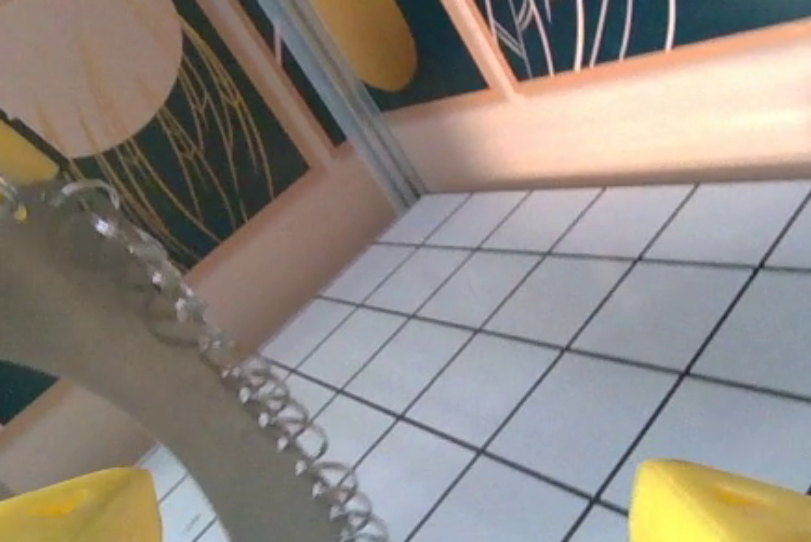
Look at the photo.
the strap near <64, 334> left or right of hand: left
fingertip plane to the strap near <64, 334> (inches): 2.9
